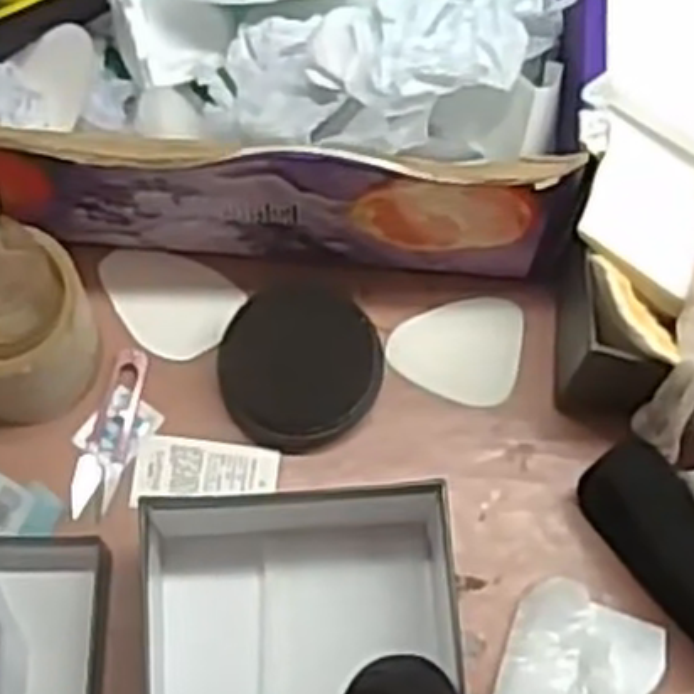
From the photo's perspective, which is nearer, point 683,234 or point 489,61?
point 489,61

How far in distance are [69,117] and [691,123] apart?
36.3 centimetres

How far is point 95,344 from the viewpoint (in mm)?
720

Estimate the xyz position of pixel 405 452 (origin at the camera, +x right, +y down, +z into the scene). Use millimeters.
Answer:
(34, 62, 713)

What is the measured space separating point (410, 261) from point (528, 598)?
210 millimetres

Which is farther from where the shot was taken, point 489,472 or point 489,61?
point 489,472

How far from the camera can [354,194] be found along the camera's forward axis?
0.654 metres

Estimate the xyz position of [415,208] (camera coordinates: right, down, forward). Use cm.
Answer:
(3.7, -7.6, 67.7)

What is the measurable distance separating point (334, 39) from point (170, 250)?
6.63 inches

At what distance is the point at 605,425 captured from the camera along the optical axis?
27.92 inches

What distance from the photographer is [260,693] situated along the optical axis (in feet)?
2.136

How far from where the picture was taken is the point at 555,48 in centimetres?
66.1

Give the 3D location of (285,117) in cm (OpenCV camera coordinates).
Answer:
(-3.2, -12.1, 65.3)

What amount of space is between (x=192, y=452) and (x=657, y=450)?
262 mm

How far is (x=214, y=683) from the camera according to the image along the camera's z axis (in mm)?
653

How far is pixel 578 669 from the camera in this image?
653 millimetres

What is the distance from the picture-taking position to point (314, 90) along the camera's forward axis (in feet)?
2.177

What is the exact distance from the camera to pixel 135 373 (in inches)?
28.37

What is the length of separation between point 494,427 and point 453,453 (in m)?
0.029

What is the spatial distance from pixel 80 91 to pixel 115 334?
0.143m
